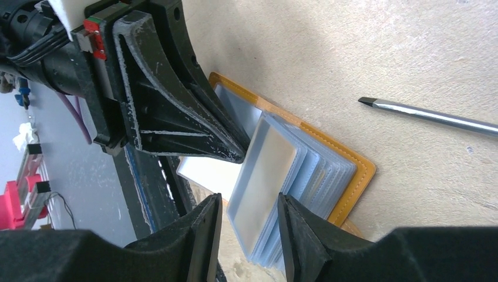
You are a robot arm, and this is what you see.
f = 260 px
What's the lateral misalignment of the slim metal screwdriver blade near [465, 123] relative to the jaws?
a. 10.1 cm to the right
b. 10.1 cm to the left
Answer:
a
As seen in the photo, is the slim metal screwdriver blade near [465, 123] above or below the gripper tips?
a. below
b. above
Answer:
b
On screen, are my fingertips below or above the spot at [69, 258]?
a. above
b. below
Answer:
a
